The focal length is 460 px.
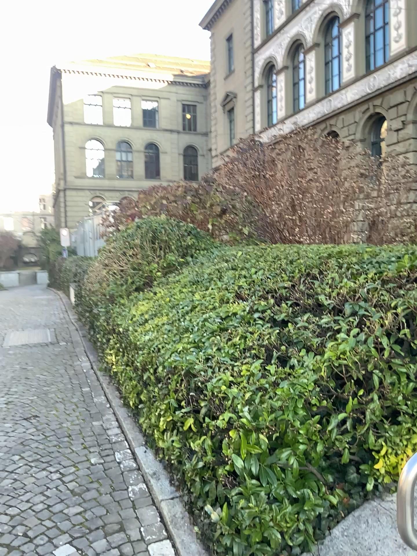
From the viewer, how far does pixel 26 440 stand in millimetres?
3807

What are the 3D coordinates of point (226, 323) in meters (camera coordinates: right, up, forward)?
(0.13, -0.36, 3.26)

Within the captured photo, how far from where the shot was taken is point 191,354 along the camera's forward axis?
306 centimetres

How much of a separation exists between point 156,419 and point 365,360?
5.25 feet

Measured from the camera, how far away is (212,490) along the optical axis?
7.93ft

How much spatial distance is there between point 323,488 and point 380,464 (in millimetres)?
294

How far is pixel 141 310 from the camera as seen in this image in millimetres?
4867

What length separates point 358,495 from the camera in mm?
2273

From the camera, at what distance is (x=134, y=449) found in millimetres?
3578

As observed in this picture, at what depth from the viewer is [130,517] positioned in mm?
2705

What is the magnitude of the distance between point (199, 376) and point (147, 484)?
909 millimetres

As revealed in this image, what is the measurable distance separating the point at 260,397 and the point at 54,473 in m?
1.88

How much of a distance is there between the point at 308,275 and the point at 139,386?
1.68 metres

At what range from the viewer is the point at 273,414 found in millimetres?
2117

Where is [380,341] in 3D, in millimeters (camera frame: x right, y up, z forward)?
(877, -351, 2350)

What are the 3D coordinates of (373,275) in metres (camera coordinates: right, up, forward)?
(1.07, -0.03, 2.99)

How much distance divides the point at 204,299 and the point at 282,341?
1.47 m

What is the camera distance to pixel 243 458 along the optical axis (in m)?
2.19
